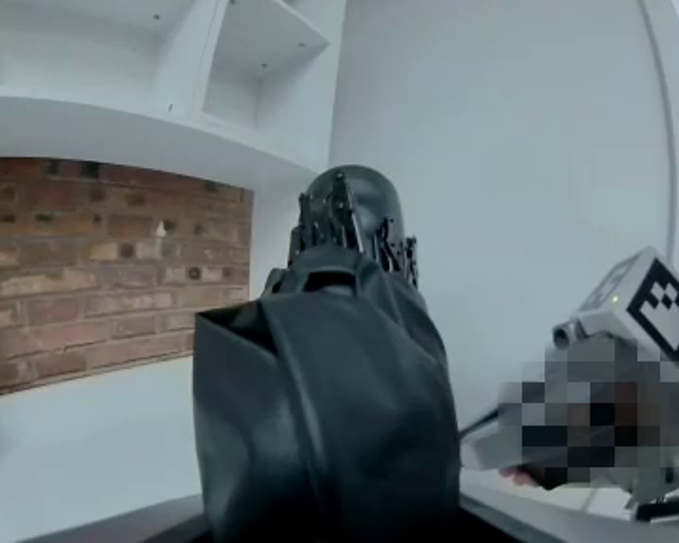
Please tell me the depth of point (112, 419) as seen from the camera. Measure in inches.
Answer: 17.5
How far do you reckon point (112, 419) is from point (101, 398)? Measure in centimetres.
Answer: 5.4
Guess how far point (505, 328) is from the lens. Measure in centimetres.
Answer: 68.9
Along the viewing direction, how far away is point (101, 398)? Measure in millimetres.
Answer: 459
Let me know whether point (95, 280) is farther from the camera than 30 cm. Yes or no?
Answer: yes
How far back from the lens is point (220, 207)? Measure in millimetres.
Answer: 797
